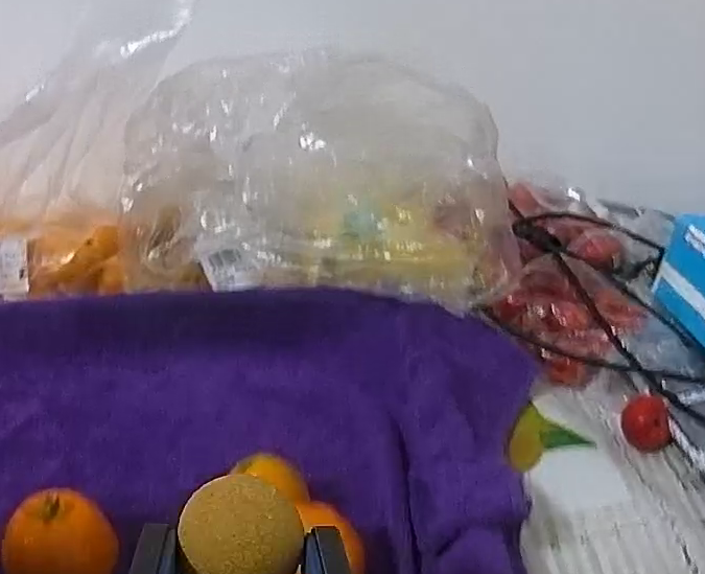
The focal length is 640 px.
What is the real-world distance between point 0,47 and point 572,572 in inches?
15.67

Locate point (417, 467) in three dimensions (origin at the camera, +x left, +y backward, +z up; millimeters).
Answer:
(-27, -246, -70)

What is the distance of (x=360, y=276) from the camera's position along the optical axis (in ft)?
1.058

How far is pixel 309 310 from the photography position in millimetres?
336

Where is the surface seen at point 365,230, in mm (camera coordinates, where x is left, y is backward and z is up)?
(-7, -322, 28)

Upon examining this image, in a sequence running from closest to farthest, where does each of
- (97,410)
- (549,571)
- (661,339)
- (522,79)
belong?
(549,571), (97,410), (661,339), (522,79)

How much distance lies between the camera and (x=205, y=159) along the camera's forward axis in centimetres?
32.5

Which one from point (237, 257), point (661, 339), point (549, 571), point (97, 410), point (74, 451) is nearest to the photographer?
point (549, 571)

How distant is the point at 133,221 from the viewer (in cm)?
35.2

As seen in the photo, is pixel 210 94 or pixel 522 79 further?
pixel 522 79

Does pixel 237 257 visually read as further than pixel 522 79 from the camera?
No

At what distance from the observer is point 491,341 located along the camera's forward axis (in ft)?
1.058

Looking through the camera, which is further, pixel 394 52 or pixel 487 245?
pixel 394 52

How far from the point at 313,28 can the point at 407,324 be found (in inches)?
9.95

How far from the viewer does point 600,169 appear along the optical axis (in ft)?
1.684

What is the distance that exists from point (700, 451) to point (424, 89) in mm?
204

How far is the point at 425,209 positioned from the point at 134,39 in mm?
162

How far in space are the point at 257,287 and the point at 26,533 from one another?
18.5 cm

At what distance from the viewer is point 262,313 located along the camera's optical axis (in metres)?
0.335

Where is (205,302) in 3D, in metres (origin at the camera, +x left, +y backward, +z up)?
(0.077, -0.333, -0.008)

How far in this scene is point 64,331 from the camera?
0.327m

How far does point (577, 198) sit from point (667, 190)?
5.72 inches

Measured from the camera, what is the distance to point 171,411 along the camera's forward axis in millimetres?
300
